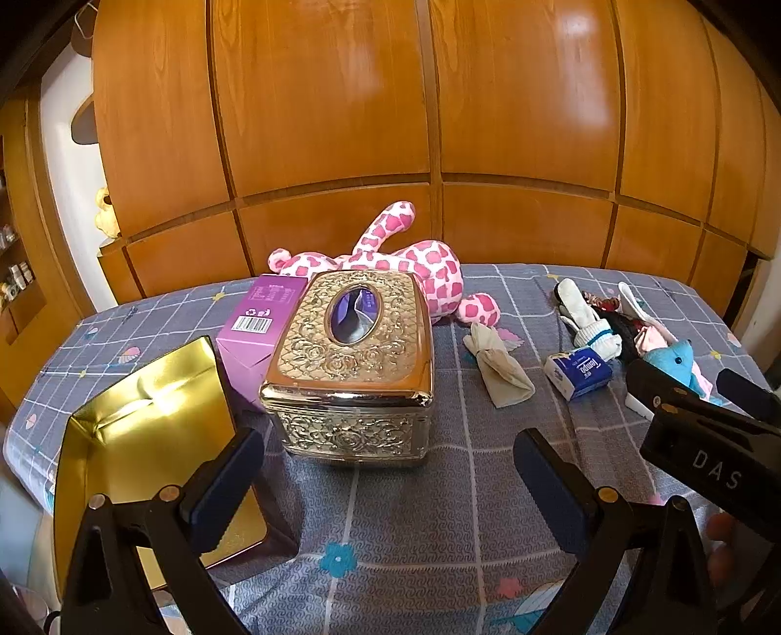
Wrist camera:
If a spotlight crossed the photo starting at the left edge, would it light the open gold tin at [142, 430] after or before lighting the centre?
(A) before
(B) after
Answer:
(A)
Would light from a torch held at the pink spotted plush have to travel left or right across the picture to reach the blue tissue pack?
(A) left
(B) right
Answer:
(B)
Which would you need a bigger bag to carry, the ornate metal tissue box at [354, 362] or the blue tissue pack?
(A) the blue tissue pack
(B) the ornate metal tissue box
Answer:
(B)
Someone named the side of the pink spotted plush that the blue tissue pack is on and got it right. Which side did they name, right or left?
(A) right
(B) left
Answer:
(A)
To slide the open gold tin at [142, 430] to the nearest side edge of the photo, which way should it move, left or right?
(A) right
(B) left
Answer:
(B)
